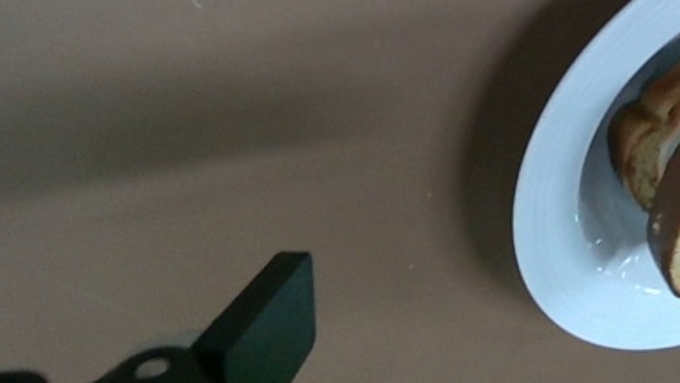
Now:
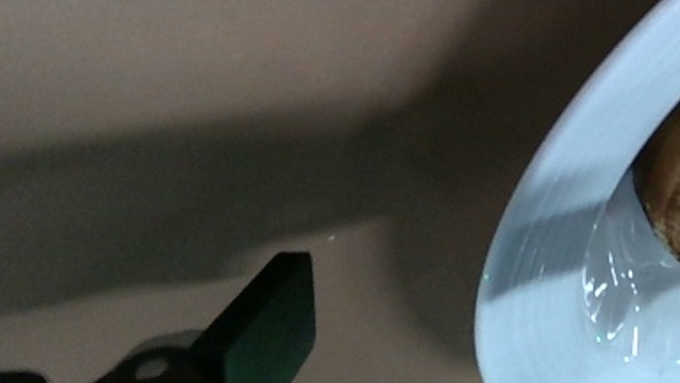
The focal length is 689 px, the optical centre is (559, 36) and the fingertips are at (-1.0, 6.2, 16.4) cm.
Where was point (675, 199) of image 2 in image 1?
[630, 163]
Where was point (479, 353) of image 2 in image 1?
[518, 257]
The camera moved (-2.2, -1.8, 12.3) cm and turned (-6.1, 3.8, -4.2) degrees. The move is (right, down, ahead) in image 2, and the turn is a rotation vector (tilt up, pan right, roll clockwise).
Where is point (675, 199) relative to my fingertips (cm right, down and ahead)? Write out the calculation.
In image 1: (630, 163)
Lens distortion: small
With the camera's turn undone = (630, 163) rotated by (6.1, -3.8, 4.2) degrees = (577, 91)
Shift in y = 91 - 199 = -108 px
Pixels from centre = 91 - 36 = 55 px
Depth = (focal length * move down - pixels from centre * move ahead) / shift = (689 * (-1.8) - 55 * 12.3) / (-108) = (-1240.2 - 676.5) / (-108) = -1916.7 / (-108) = 17.7 cm
Right of the camera = (x - centre x) * depth / focal length = (675 - 559) * 17.7 / 689 = 3.0 cm
Down from the camera = (y - centre y) * depth / focal length = (199 - 36) * 17.7 / 689 = 4.2 cm
From the fingertips = (right, down, depth) - fingertips = (3.0, 4.2, 17.7) - (-1.0, 6.2, 16.4) = (4.0, -2.0, 1.3) cm
If I closed now, would that point be between the fingertips? no
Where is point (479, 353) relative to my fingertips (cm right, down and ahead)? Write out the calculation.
In image 1: (518, 257)
Lens distortion: small
With the camera's turn undone = (518, 257) rotated by (6.1, -3.8, 4.2) degrees = (461, 175)
Shift in y = 175 - 353 = -178 px
Pixels from centre = 175 - 36 = 139 px
Depth = (focal length * move down - pixels from centre * move ahead) / shift = (689 * (-1.8) - 139 * 12.3) / (-178) = (-1240.2 - 1709.7) / (-178) = -2949.9 / (-178) = 16.6 cm
Right of the camera = (x - centre x) * depth / focal length = (479 - 559) * 16.6 / 689 = -1.9 cm
Down from the camera = (y - centre y) * depth / focal length = (353 - 36) * 16.6 / 689 = 7.6 cm
From the fingertips = (right, down, depth) - fingertips = (-1.9, 7.6, 16.6) - (-1.0, 6.2, 16.4) = (-0.9, 1.4, 0.2) cm
If I closed now, would that point be between the fingertips? maybe
